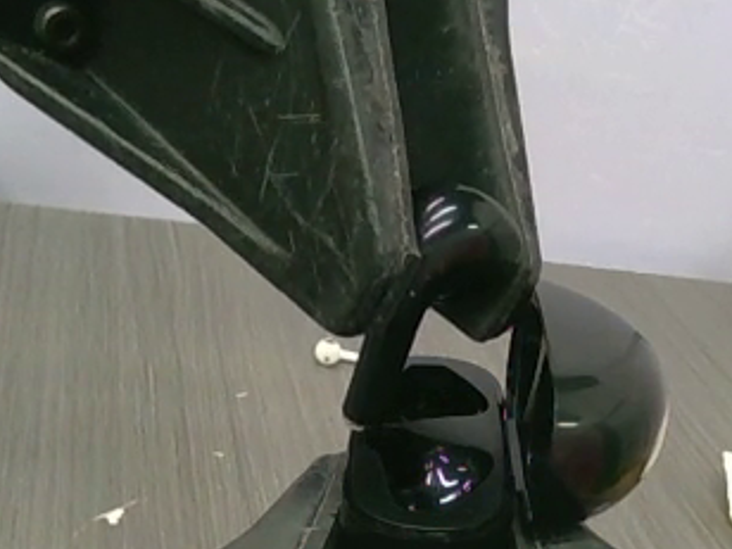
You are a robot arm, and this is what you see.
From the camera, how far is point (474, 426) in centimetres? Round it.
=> Approximately 12 cm.
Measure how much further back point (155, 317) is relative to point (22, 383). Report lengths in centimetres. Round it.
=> Approximately 9 cm.
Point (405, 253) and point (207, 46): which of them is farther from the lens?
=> Point (207, 46).
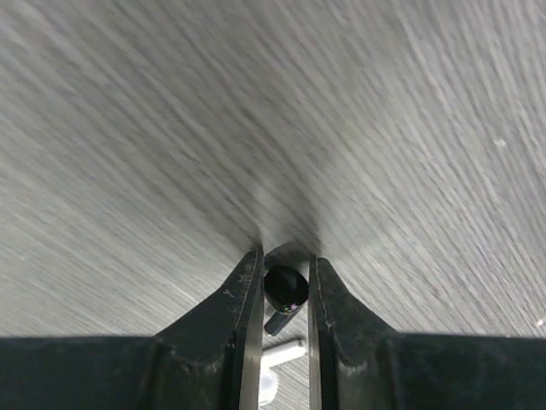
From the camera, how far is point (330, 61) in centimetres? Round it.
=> Approximately 11 cm.
